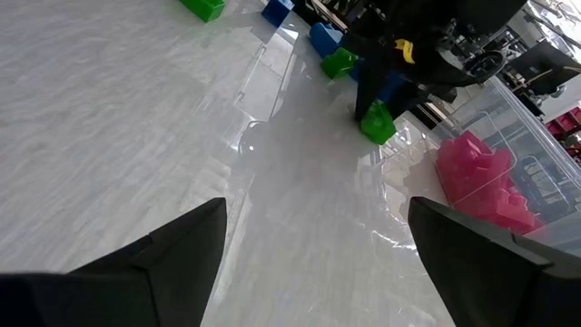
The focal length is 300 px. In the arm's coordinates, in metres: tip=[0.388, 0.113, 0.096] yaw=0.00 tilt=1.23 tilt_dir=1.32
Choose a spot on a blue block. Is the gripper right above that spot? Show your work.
Blue block: pixel (325, 36)
Where the gripper would land: (207, 298)
Error right in the picture ≈ 0.095 m
Error up in the picture ≈ 0.413 m
Picture right, in the arm's axes = (cos(yaw), sin(yaw)) = (cos(0.00), sin(0.00)) = (1.000, 0.000)
Picture up, in the arm's axes = (-sin(yaw), cos(yaw)) = (0.000, 1.000)
Move = error right × picture right + error up × picture up = 0.095 × (1.000, 0.000) + 0.413 × (0.000, 1.000) = (0.095, 0.413) m
Target = tip + move = (0.388, 0.113) + (0.095, 0.413) = (0.483, 0.526) m
Distance to move = √(0.095² + 0.413²) = 0.424 m
Lined up (within 0.02 m)? 0.424 ≥ 0.02, so no
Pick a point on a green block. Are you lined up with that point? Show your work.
Green block: pixel (338, 64)
Where the gripper would land: (207, 298)
Error right in the picture ≈ 0.119 m
Error up in the picture ≈ 0.358 m
Picture right, in the arm's axes = (cos(yaw), sin(yaw)) = (cos(0.00), sin(0.00)) = (1.000, 0.000)
Picture up, in the arm's axes = (-sin(yaw), cos(yaw)) = (0.000, 1.000)
Move = error right × picture right + error up × picture up = 0.119 × (1.000, 0.000) + 0.358 × (0.000, 1.000) = (0.119, 0.358) m
Target = tip + move = (0.388, 0.113) + (0.119, 0.358) = (0.507, 0.471) m
Distance to move = √(0.119² + 0.358²) = 0.377 m
Lined up (within 0.02 m)? 0.377 ≥ 0.02, so no
